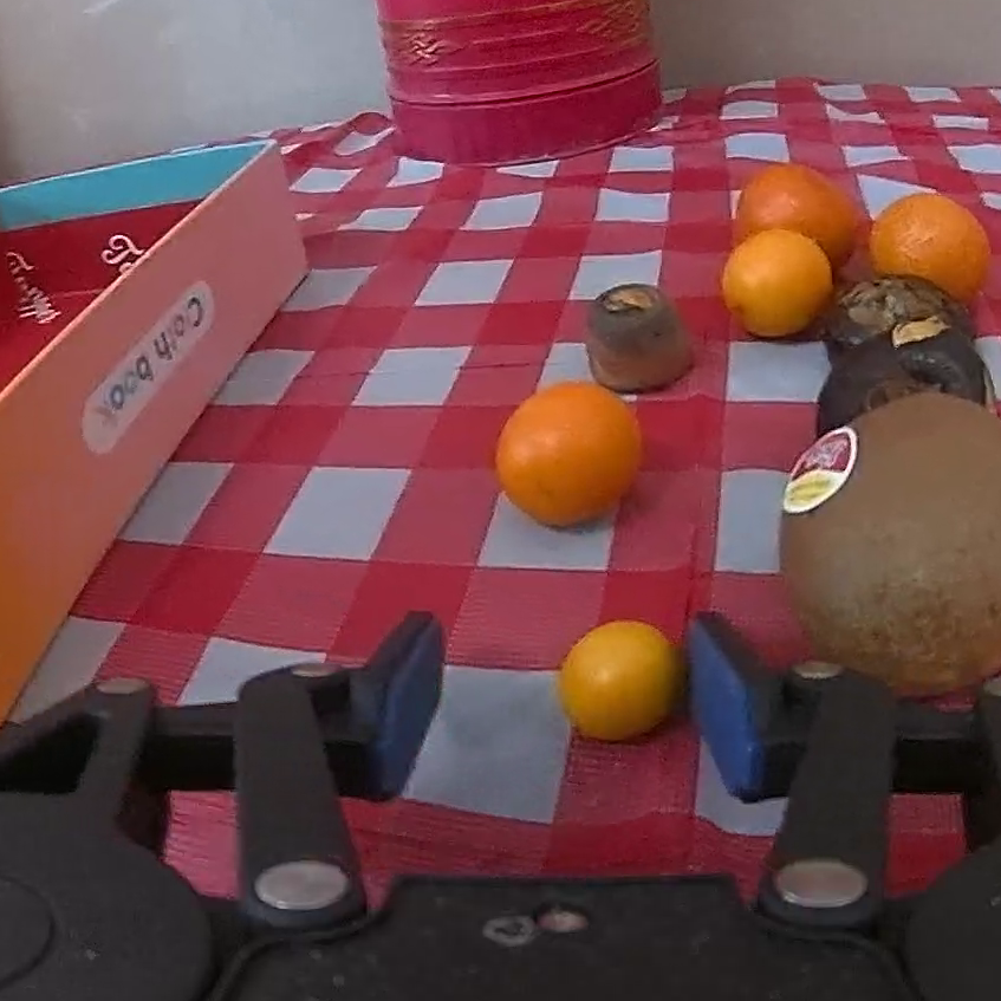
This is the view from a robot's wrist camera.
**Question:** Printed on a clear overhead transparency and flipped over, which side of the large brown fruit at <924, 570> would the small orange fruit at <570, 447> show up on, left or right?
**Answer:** right

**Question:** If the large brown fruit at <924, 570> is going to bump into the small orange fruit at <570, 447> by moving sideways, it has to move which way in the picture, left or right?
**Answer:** left

